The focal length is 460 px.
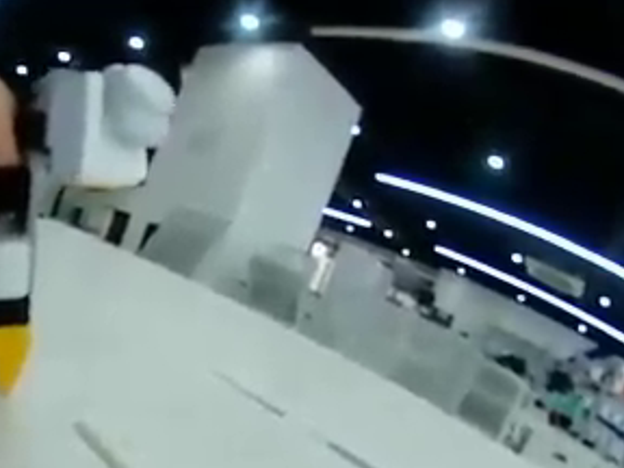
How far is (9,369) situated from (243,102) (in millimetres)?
3178

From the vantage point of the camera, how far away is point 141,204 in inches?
131.20

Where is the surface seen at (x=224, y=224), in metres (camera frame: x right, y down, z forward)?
(-0.335, -0.039, 1.751)

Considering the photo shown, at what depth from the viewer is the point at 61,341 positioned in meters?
0.331

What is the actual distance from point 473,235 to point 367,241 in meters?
1.428

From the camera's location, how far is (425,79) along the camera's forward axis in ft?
11.295

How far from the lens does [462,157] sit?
4.337 metres

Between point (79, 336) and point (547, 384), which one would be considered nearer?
point (79, 336)

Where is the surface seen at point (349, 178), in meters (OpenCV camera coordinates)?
(0.466, -0.663, 5.426)

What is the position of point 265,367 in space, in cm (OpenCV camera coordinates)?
(-5.9, 17.3, 57.3)

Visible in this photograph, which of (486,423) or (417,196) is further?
(417,196)

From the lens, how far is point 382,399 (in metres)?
0.730

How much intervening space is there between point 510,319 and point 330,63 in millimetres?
4341

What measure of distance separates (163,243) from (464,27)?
220.5 centimetres

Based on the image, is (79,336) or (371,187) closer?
(79,336)

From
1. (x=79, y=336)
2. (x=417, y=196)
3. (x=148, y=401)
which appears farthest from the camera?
(x=417, y=196)

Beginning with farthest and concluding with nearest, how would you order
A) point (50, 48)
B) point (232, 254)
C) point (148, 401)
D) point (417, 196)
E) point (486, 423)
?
point (417, 196) > point (50, 48) > point (232, 254) > point (486, 423) > point (148, 401)

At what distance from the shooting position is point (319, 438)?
38.2 cm

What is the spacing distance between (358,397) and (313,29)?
3.070 m

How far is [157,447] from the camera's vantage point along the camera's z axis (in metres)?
0.227

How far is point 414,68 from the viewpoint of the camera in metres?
3.361

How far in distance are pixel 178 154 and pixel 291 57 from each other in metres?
1.122

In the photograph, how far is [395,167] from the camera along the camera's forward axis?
508.7 cm
